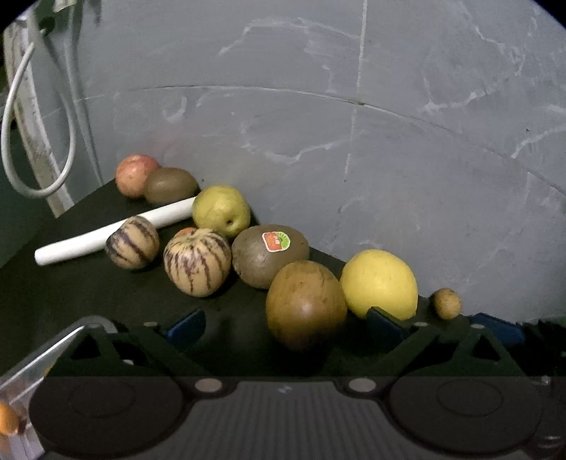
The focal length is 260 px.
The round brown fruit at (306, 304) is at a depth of 16 cm.
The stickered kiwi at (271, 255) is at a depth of 19 cm.
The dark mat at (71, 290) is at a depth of 20 cm.
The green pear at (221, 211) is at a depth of 22 cm.
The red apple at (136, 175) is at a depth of 28 cm.
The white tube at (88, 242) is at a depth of 23 cm.
